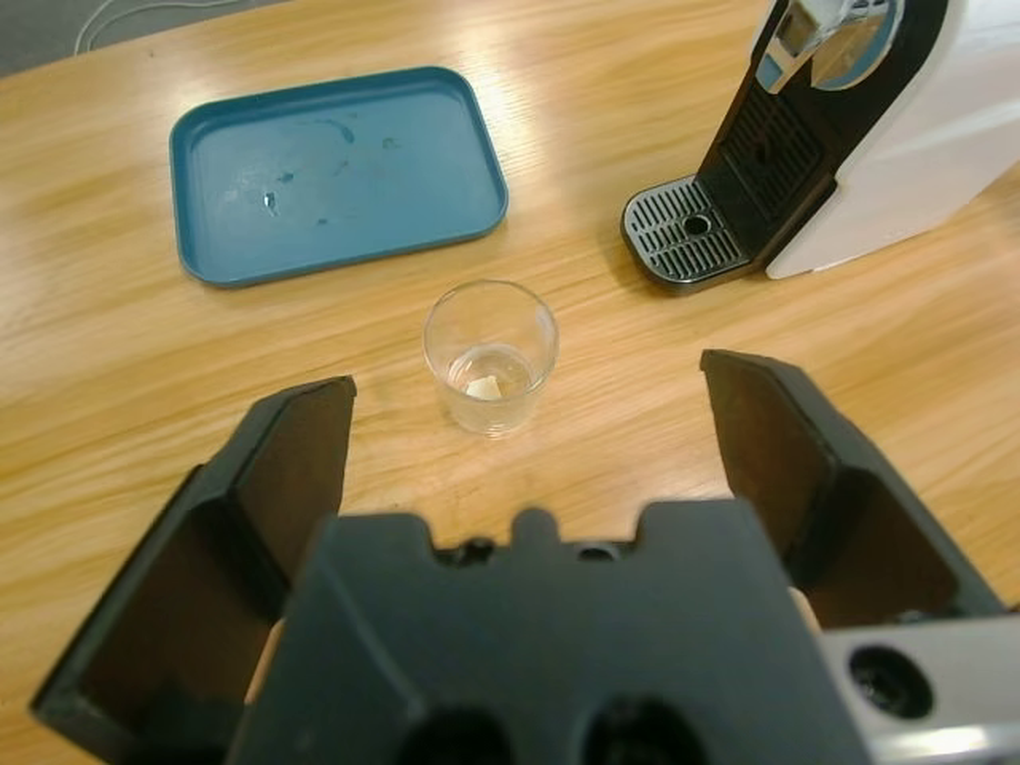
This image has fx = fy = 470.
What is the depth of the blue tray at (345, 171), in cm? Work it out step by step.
Actual span ≈ 24.2 cm
Edge pixels: (174, 204), (490, 141)
Span in pixels = √((490 - 174)² + (204 - 141)²) = 322 px
Depth = focal length × actual span / span in pixels = 470 × 24.2 / 322 = 35.3 cm
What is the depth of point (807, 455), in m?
0.079
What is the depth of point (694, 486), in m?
0.315
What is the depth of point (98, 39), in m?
1.369
